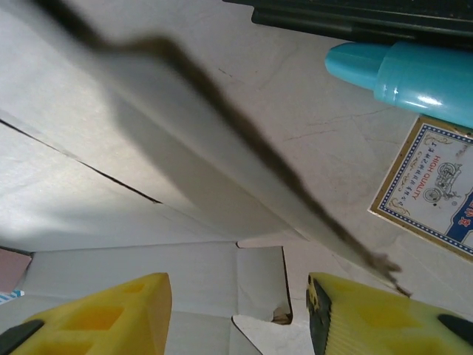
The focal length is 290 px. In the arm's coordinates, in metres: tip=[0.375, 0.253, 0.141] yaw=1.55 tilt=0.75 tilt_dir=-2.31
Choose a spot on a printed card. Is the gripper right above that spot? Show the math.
Printed card: pixel (432, 192)
Going straight down, the gripper lands at: (344, 230)
Gap right in the image: about 0.050 m
Gap up in the image: about 0.027 m
Image right, in the arm's axes = (cos(yaw), sin(yaw)) = (cos(1.55), sin(1.55)) = (0.021, 1.000)
Image up, in the arm's axes = (-sin(yaw), cos(yaw)) = (-1.000, 0.021)
Move = gap right * image right + gap up * image up = 0.050 * (0.021, 1.000) + 0.027 * (-1.000, 0.021) = (-0.026, 0.051) m
Target = tip + move = (0.375, 0.253) + (-0.026, 0.051) = (0.349, 0.304) m
Distance to move = sqrt((-0.026)^2 + 0.051^2) = 0.057 m
Lined up (within 0.02 m)? 0.057 >= 0.02, so no
